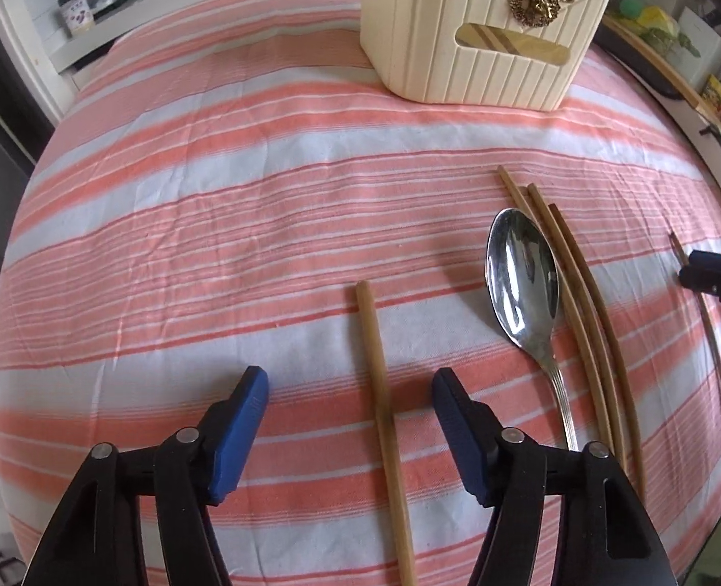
What's the camera's distance to the cream ribbed holder at [479, 43]?
[A] 8 centimetres
[B] 14 centimetres
Answer:
[B]
Quick one: depth of the metal spoon at [524, 280]?
[A] 12 centimetres
[B] 22 centimetres
Answer:
[A]
Could you check if the surface at [325, 168] is closer to the camera than 8.7 centimetres?
[A] No
[B] Yes
Answer:
[A]
Check whether the distance from the camera to the pale wooden chopstick at [376, 378] is below 20 centimetres.
[A] Yes
[B] No
Answer:
[A]
I need to know: is the surface at [118, 273] nearer the camera than the surface at [428, 553] is?
[A] Yes
[B] No
Answer:
[B]
please estimate depth for the surface at [181, 164]
[A] 16 centimetres
[B] 32 centimetres
[C] 4 centimetres
[D] 8 centimetres
Answer:
[A]
I need the actual distance from the pale wooden chopstick at [376, 378] to the cream ribbed holder at [479, 43], not the on-screen one.
[A] 63 centimetres
[B] 20 centimetres
[C] 29 centimetres
[D] 43 centimetres
Answer:
[B]
How far from the camera would you say the surface at [481, 313] is?
[A] 13 centimetres
[B] 19 centimetres
Answer:
[A]
